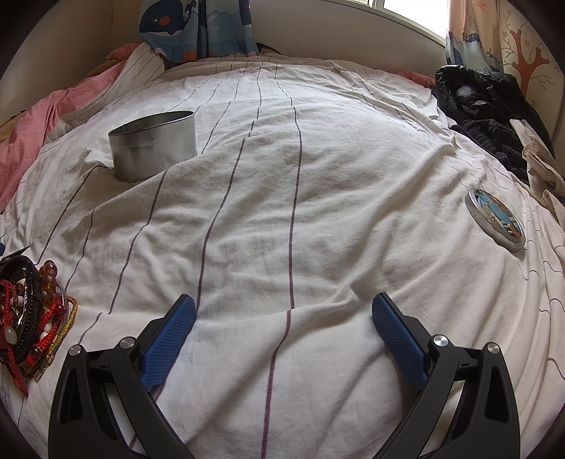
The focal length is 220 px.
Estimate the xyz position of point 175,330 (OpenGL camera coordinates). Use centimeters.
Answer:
(-4.8, -4.1, -8.1)

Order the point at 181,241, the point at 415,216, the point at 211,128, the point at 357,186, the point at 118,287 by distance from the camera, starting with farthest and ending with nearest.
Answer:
the point at 211,128
the point at 357,186
the point at 415,216
the point at 181,241
the point at 118,287

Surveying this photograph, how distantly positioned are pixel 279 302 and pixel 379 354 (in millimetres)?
56

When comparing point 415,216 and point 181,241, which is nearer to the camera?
point 181,241

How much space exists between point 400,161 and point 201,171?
0.203 m

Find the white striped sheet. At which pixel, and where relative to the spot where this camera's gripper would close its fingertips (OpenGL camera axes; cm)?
(282, 176), offset (-0.2, 8.6, -4.1)

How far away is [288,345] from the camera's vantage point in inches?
3.36

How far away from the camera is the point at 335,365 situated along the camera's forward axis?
0.256 ft

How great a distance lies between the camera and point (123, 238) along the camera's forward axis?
0.405 feet

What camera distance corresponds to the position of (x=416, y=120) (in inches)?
15.87

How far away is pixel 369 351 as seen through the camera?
0.083 meters

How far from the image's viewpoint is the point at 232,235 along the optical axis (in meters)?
0.136

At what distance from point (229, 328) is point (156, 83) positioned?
826mm

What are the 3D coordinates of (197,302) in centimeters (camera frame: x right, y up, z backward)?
(-4.6, -3.5, -10.7)

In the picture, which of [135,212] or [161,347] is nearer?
[161,347]

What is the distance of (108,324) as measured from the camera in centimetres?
7.9

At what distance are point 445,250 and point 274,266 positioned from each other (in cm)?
12.0

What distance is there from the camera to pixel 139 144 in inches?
5.78
